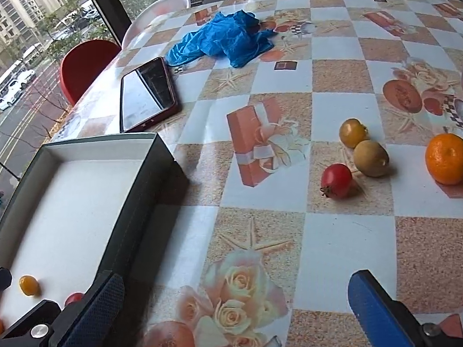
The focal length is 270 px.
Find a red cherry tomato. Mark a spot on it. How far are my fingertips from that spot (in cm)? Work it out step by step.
Where the fingertips would meet: at (237, 271), depth ≈ 12.9 cm
Red cherry tomato: at (337, 179), depth ≈ 16.6 cm
Ahead = object depth - fingertip depth = 16.6 - 12.9 = 3.7 cm
Right of the fingertips ≈ 6.5 cm
Down from the fingertips ≈ -4.8 cm
Straight-line distance = √(ahead² + right² + down²) = √(3.7² + 6.5² + (-4.8)²) = 8.9 cm
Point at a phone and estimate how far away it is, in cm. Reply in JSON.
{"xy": [148, 95], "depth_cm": 31.0}
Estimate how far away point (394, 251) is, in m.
0.147
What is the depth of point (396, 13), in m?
0.307
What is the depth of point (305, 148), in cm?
21.0
